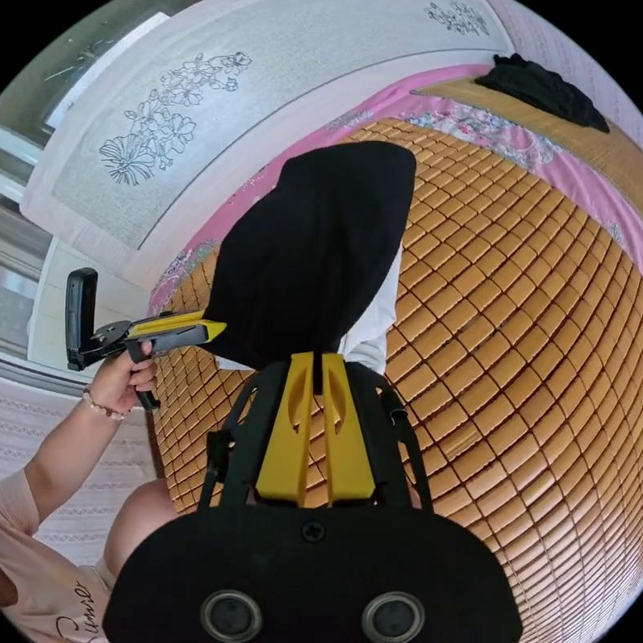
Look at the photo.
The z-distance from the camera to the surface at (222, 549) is 1.2 in.
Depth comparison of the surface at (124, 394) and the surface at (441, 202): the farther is the surface at (441, 202).
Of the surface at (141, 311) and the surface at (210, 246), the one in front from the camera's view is the surface at (210, 246).
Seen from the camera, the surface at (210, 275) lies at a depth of 16.9 in.
